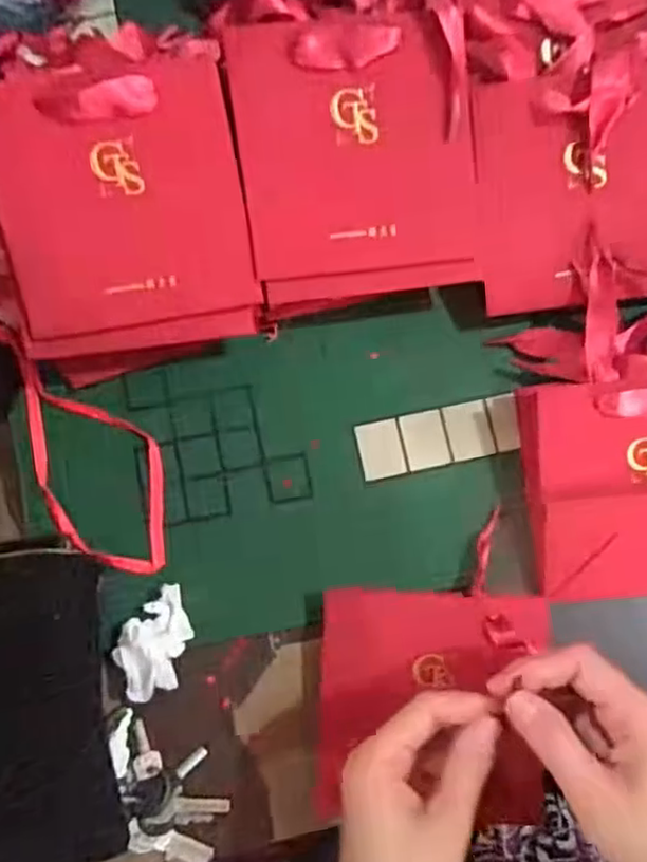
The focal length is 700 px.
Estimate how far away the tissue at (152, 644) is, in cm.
44.6
